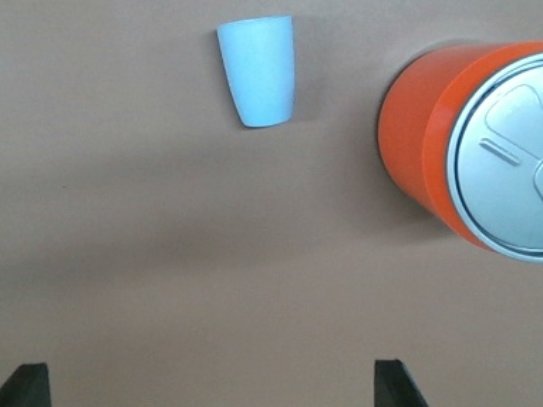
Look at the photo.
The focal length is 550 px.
The large orange can at [502, 145] further away than the small light-blue cup at [257, 70]?
no

Which is the far one, the spot at pixel [270, 6] or the spot at pixel [277, 380]?
the spot at pixel [277, 380]

Along the viewing direction, how far away is the spot at pixel [121, 117]?
0.610 meters

How much distance separates the camera from the spot at pixel [134, 96]?
0.604 meters

What is the true 3D distance from the large orange can at [502, 145] to the small light-blue cup at [257, 70]?
0.239 meters

Does the spot at pixel [3, 70] lie beyond 0.34 meters of the camera?
yes

